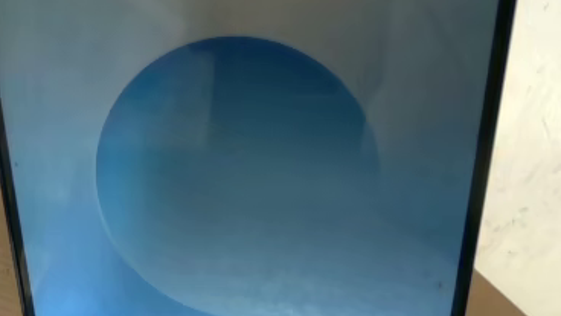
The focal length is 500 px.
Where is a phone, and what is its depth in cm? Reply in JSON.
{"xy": [241, 74], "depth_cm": 7.5}
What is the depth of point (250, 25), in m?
0.073
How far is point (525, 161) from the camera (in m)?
0.557
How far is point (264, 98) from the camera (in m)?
0.076
